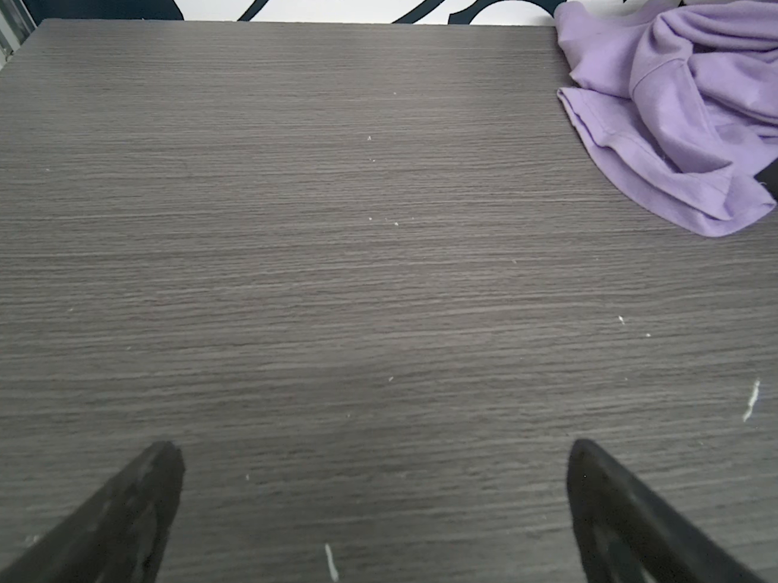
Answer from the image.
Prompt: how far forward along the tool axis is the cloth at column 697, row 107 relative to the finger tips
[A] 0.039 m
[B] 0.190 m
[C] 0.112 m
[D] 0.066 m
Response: [B] 0.190 m

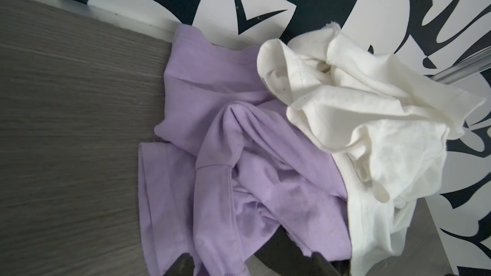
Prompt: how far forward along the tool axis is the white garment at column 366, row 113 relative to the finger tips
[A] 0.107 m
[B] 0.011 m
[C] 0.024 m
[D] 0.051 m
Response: [A] 0.107 m

